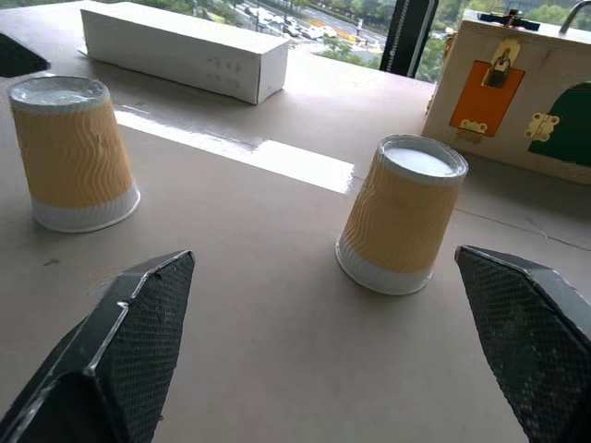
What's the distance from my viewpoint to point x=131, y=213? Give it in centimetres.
26.5cm

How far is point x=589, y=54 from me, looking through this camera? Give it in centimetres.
33.0cm

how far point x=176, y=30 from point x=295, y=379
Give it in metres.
0.436m

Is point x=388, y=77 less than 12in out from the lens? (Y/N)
N

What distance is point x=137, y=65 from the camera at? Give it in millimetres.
488mm

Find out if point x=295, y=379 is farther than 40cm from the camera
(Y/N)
N

